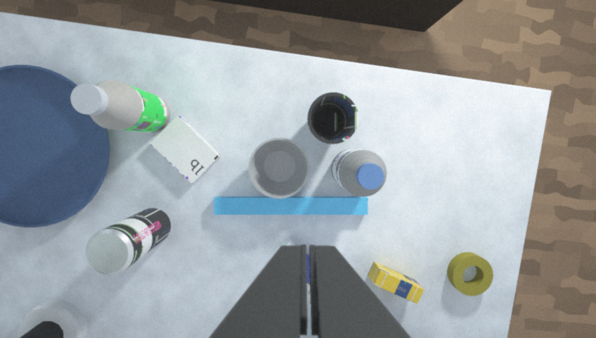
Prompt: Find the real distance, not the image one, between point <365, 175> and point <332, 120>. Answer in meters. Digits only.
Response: 0.139

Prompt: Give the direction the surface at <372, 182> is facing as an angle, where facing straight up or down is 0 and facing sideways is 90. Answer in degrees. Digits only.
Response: 0

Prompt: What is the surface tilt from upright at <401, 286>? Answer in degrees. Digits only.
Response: 90

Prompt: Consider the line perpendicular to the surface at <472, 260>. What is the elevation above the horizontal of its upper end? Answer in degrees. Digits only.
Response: 88

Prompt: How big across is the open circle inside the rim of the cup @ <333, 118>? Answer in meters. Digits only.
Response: 0.057

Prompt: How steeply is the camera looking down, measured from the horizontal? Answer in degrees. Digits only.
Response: 85

